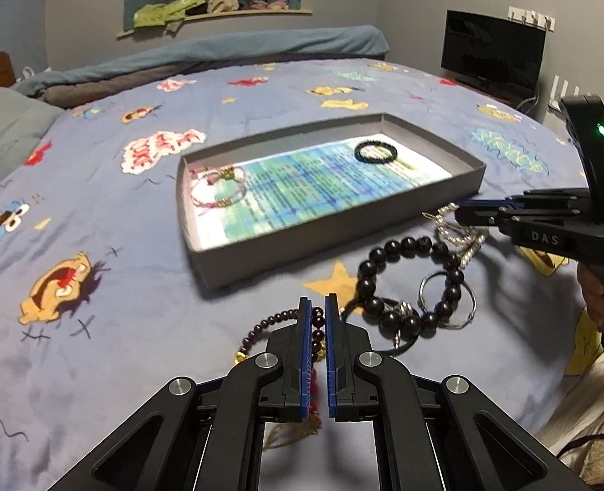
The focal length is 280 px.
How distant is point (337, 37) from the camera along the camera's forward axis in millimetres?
1059

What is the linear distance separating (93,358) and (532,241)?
305mm

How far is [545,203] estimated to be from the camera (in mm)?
174

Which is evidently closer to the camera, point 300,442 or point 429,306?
point 300,442

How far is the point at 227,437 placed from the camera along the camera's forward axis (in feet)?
0.153

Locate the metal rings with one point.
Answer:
(446, 299)

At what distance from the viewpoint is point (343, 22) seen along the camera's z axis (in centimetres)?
193.9

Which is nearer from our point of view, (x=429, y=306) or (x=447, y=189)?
(x=429, y=306)

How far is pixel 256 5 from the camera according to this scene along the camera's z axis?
1.855 m

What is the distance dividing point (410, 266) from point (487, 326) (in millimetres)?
80

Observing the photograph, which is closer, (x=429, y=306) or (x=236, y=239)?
(x=429, y=306)

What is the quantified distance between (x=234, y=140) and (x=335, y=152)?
0.426 feet

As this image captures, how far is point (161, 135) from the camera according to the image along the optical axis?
43.8 cm

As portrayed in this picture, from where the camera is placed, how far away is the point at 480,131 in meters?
0.425

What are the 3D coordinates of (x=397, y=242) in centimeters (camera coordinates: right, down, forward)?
(7.4, -0.2, 21.0)

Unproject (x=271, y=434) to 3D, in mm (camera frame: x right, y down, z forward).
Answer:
(-19, 106, 132)

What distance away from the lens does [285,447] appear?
0.418ft
